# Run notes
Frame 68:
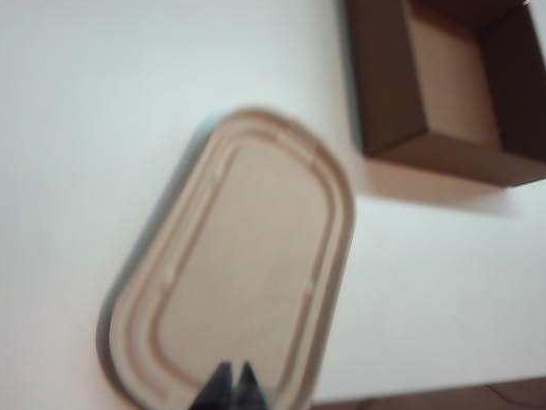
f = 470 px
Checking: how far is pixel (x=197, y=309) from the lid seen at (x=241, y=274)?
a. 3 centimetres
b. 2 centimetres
a. 3 centimetres
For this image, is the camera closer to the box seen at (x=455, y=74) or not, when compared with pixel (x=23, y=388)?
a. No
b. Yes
a. No
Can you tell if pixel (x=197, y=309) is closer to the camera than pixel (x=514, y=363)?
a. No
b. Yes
b. Yes
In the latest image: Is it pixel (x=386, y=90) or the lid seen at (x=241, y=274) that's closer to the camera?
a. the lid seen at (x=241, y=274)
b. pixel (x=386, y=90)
a. the lid seen at (x=241, y=274)
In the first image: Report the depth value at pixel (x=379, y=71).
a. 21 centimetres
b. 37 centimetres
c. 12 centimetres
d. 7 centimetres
b. 37 centimetres
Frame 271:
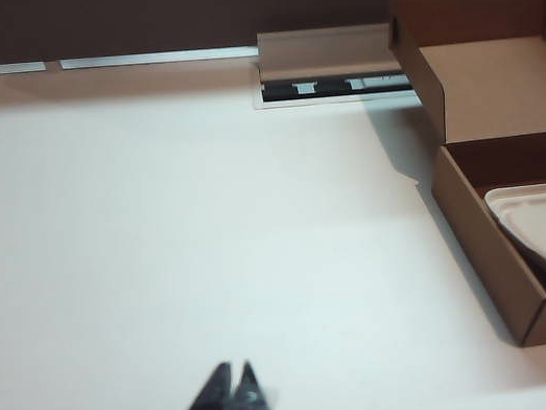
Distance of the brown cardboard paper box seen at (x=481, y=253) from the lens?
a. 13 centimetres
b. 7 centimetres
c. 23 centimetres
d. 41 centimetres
d. 41 centimetres
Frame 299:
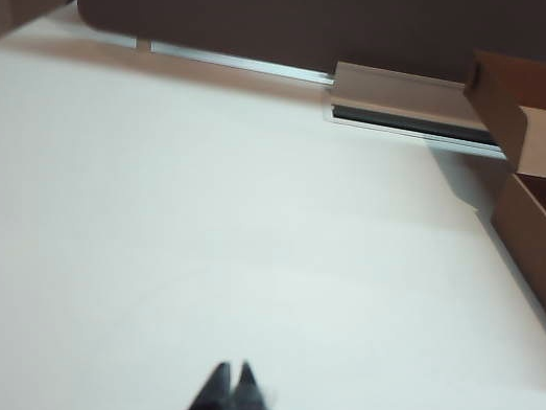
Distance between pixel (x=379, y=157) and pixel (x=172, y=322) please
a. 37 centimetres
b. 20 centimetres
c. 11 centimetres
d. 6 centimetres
a. 37 centimetres
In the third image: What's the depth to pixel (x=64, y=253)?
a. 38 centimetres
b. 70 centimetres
a. 38 centimetres
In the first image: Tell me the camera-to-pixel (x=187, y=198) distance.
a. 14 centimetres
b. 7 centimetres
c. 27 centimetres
c. 27 centimetres
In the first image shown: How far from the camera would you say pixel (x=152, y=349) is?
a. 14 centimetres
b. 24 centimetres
b. 24 centimetres
